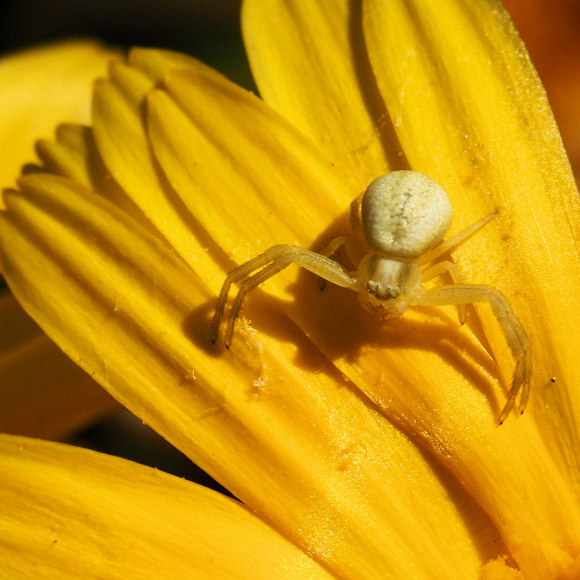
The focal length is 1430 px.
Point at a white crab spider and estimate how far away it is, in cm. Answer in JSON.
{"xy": [394, 265], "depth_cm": 6.4}
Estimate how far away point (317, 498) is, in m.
0.062
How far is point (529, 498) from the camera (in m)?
0.063
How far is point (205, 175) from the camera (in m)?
0.063
